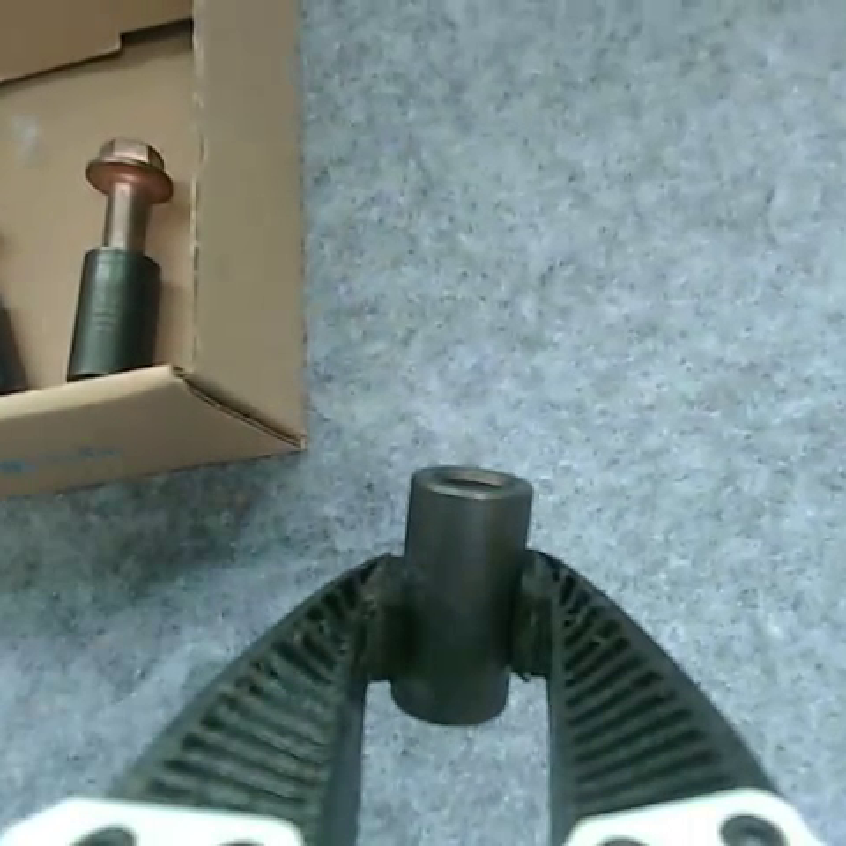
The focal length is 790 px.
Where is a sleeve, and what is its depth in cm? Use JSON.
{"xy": [464, 527], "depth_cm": 11.4}
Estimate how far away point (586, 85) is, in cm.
20.5
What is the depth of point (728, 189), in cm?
18.9
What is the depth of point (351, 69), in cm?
22.2
